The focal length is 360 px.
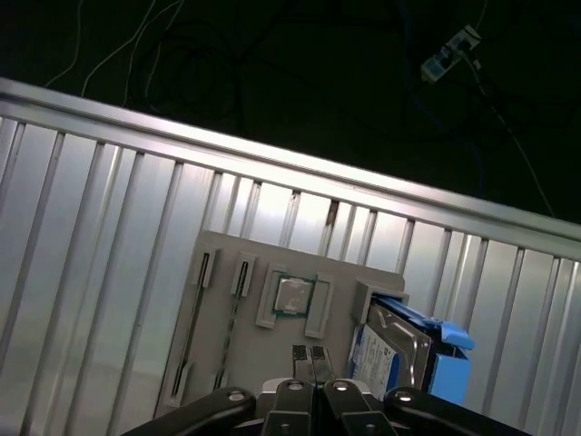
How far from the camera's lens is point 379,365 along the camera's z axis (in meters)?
0.27

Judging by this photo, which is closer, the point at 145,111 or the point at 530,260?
the point at 530,260

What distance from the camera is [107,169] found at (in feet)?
1.15

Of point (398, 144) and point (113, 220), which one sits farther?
point (398, 144)

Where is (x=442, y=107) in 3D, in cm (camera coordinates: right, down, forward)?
(51.9, -39.3, 121.8)

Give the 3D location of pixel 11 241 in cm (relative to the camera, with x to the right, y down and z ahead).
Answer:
(-27.1, 1.8, 34.5)

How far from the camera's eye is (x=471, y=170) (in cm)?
122.2

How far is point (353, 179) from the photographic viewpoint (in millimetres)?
362

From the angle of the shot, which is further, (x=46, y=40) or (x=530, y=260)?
(x=46, y=40)

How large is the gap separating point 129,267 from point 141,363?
0.10 meters

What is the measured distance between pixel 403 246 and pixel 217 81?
3.360 feet

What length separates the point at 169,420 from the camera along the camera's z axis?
97 mm

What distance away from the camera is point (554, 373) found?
1.201ft

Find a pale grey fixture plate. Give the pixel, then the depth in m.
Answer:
(270,351), 0.346 m

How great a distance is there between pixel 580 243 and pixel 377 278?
22.1 centimetres

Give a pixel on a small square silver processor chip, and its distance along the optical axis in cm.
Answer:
[293,295], 34.0 cm

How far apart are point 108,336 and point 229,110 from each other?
96.9 centimetres

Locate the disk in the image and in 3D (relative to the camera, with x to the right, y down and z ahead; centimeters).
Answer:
(398,350), at (7.2, 8.5, 23.9)

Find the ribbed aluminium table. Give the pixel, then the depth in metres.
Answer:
(91, 227), 0.350 metres

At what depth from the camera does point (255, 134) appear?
1189 mm

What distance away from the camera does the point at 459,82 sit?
4.003 feet
